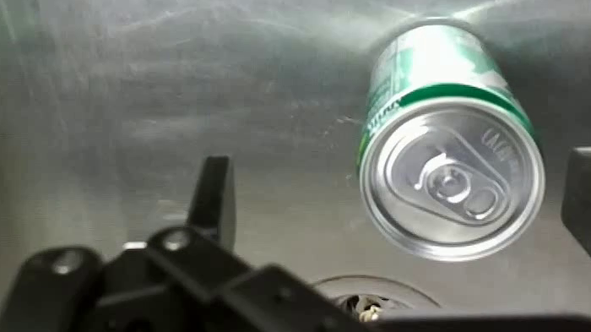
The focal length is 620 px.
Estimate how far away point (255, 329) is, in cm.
8.7
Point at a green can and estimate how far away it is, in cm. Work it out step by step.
Position in the image: (452, 141)
Edges: (358, 172), (526, 116)
Apparent span = √((526 − 358)² + (172 − 116)²) = 177 px
Actual span ≈ 5.1 cm
Depth = focal length × actual span ÷ apparent span = 620 × 5.1 ÷ 177 = 17.9 cm
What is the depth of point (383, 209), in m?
0.19
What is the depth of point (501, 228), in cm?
18.4
